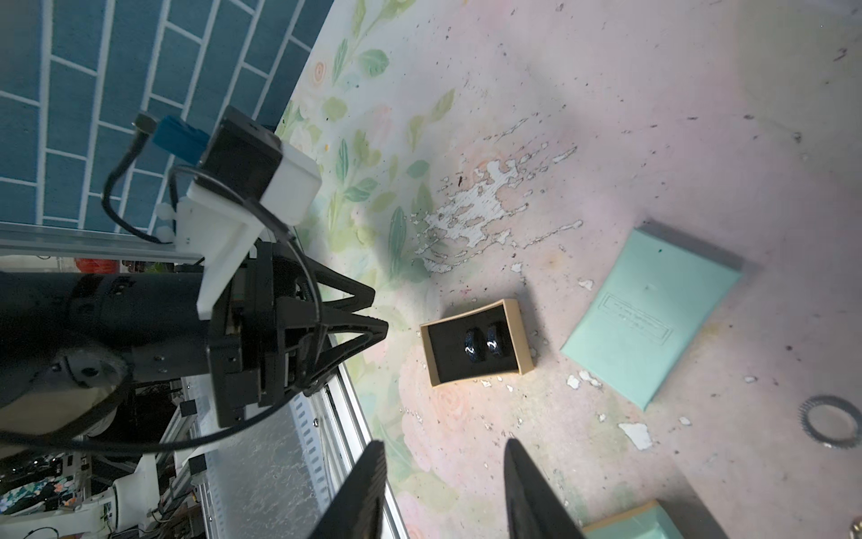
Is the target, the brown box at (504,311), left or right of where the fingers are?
Right.
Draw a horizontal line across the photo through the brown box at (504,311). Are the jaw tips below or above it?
Below.
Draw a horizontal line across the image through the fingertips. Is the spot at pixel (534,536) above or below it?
Below.
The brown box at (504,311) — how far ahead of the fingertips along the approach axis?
111 millimeters.
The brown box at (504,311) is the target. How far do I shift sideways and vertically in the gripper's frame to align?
45 millimeters to the right, 21 millimeters down.
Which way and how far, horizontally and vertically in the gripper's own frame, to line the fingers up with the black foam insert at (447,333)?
8 millimeters to the right, 55 millimeters down.
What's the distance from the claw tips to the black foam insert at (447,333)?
145 millimeters.
